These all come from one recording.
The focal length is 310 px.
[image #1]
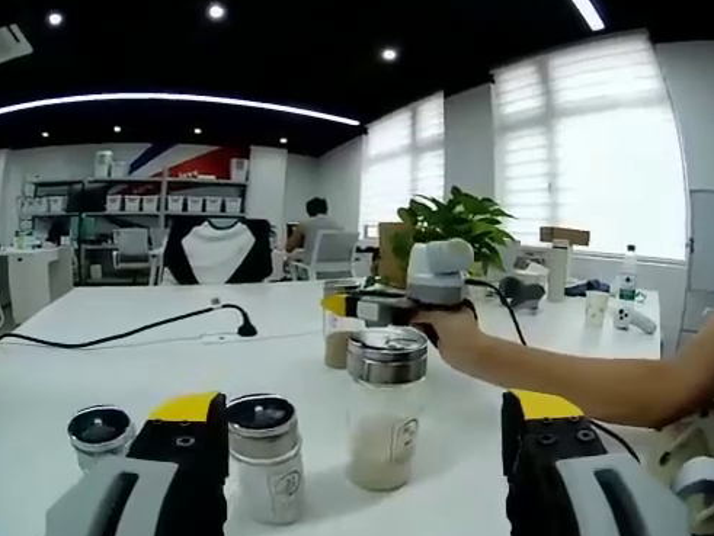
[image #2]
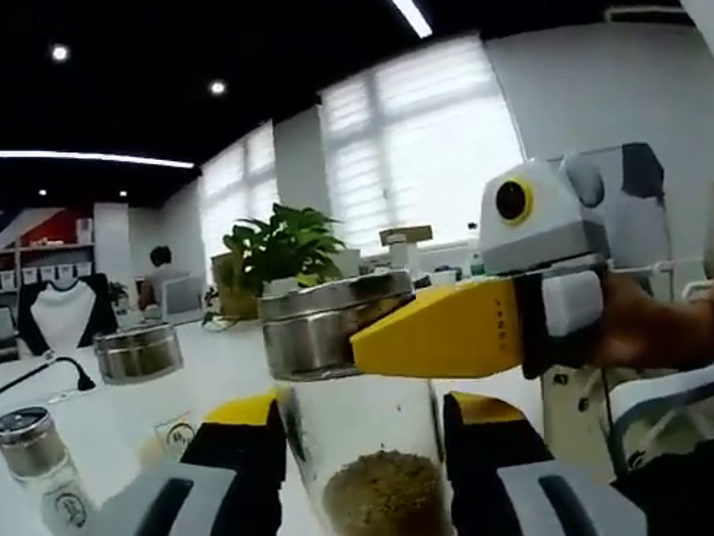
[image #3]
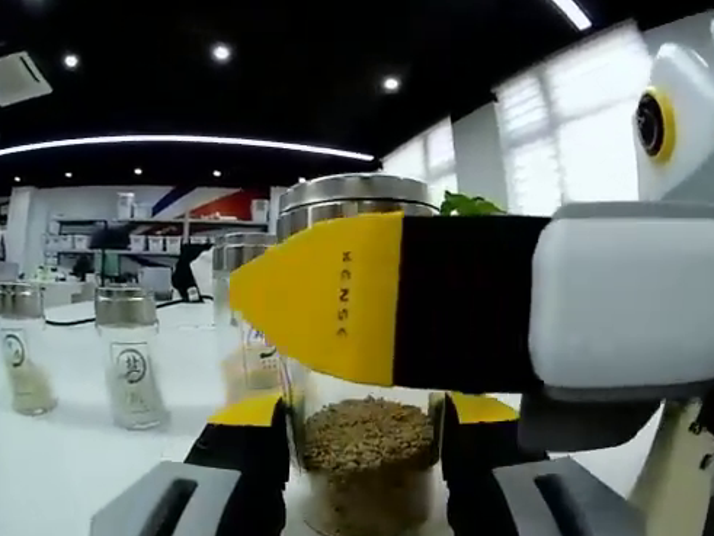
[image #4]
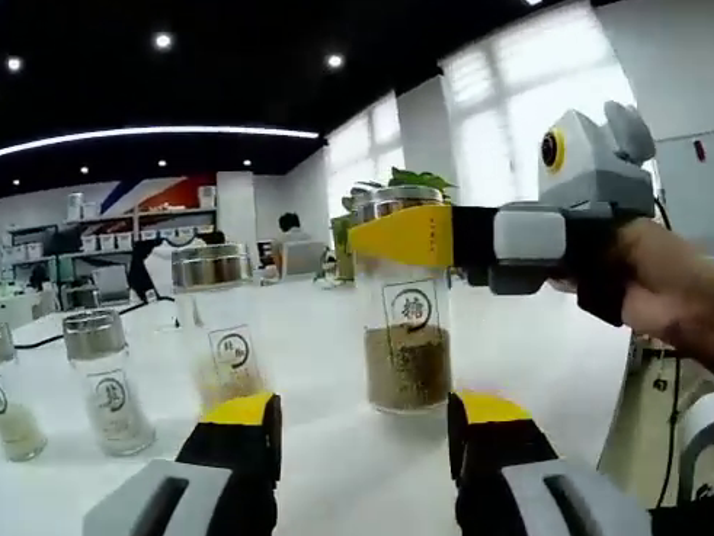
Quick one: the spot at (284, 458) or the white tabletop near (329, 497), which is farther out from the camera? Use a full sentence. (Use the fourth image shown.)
Comparing the white tabletop near (329, 497) with the spot at (284, 458), the object at greater depth is the spot at (284, 458).
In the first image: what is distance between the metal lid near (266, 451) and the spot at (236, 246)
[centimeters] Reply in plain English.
Straight-line distance, the metal lid near (266, 451) to the spot at (236, 246): 114.3 centimetres.
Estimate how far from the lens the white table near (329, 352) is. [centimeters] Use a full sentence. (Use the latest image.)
The z-distance from the camera to the white table near (329, 352) is 34.3 centimetres.
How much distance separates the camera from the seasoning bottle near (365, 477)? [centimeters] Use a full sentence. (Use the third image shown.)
From the lens, the seasoning bottle near (365, 477) is about 7.9 centimetres away.
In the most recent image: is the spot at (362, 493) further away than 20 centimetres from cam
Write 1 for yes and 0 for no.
0
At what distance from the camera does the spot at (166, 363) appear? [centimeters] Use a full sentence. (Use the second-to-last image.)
The camera sees the spot at (166, 363) at a depth of 28.1 centimetres.
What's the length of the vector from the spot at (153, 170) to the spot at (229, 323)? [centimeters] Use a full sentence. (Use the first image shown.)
distance from the spot at (153, 170) to the spot at (229, 323) is roughly 516.3 centimetres
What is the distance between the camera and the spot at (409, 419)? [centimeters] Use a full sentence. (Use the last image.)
The spot at (409, 419) lies at roughly 18.1 centimetres from the camera.
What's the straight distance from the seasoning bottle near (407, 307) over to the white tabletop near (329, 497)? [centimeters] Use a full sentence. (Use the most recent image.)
The distance from the seasoning bottle near (407, 307) to the white tabletop near (329, 497) is 10.3 centimetres.
